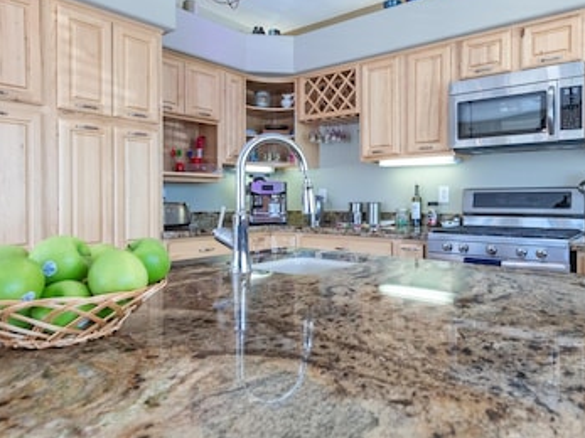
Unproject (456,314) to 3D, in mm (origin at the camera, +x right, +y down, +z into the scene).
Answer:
(305, 177, 842)

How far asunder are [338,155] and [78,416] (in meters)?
3.75

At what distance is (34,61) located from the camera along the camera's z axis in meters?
2.59

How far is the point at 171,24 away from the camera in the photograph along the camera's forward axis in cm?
309

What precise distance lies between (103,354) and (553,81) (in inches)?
106

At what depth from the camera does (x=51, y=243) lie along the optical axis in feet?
2.63

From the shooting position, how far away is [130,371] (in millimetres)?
615

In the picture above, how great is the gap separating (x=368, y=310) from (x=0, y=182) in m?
2.25

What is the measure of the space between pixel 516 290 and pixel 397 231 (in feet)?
6.96

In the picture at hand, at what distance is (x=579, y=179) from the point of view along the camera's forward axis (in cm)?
271

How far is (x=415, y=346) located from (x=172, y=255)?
2.67 metres

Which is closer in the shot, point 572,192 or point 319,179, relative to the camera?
point 572,192

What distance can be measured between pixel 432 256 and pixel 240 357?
2.34 m

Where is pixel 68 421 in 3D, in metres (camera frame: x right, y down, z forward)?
(-0.21, 0.19, 0.48)

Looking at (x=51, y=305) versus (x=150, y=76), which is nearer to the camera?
(x=51, y=305)

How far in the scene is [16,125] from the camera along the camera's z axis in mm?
2544

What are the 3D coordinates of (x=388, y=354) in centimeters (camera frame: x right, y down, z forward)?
(13, 19, 63)

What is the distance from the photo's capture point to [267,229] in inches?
146

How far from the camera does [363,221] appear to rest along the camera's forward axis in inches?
152

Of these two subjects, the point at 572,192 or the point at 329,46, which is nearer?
the point at 572,192

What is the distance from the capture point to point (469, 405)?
1.52ft

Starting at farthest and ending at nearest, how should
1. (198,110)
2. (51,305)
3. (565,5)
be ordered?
(198,110), (565,5), (51,305)

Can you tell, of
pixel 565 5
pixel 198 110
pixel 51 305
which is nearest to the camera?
pixel 51 305
